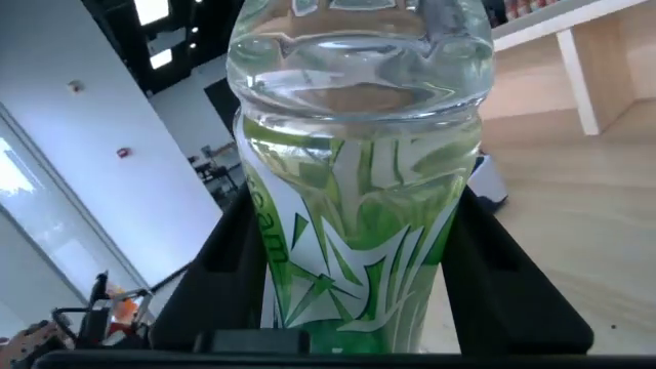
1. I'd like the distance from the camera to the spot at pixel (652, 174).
Roughly 32.4 cm.
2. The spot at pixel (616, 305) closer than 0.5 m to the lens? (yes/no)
Yes.
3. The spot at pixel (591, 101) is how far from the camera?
Roughly 42.2 cm.
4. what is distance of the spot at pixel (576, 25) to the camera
Roughly 40.3 cm.
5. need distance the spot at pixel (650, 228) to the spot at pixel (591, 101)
Roughly 21.6 cm.
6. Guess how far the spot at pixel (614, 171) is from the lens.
Roughly 35.4 cm.
